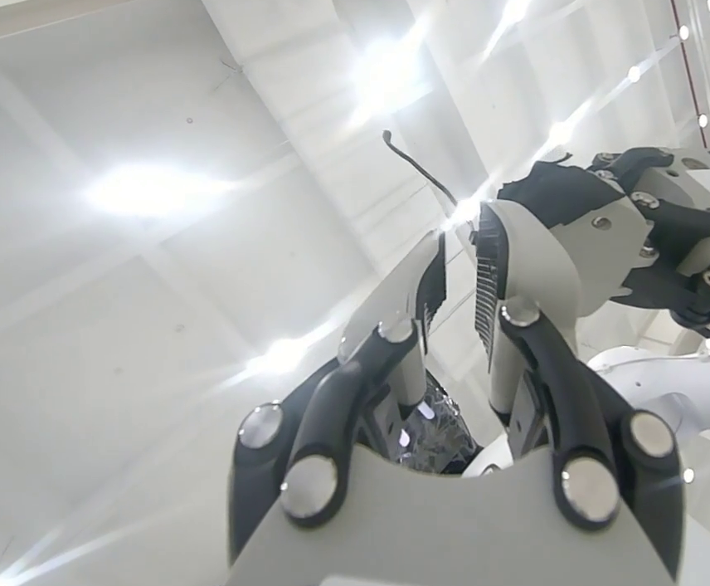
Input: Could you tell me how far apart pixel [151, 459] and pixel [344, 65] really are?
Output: 536.0 cm
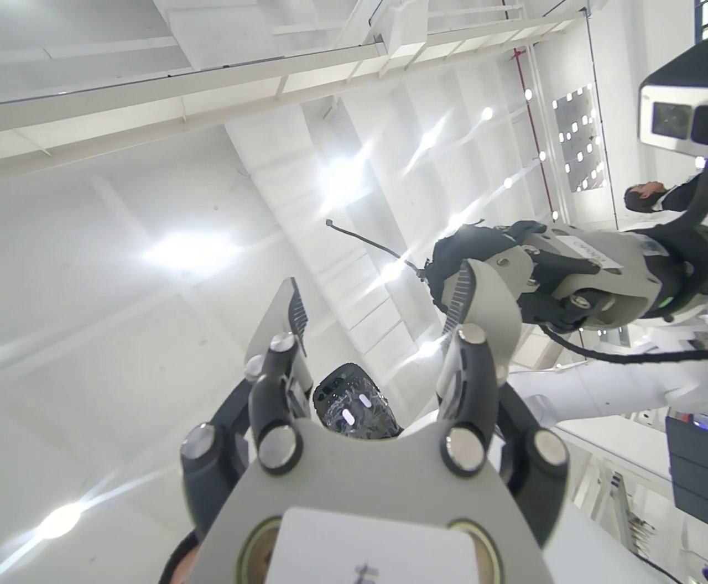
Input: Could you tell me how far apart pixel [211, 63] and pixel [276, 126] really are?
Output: 122.9 cm
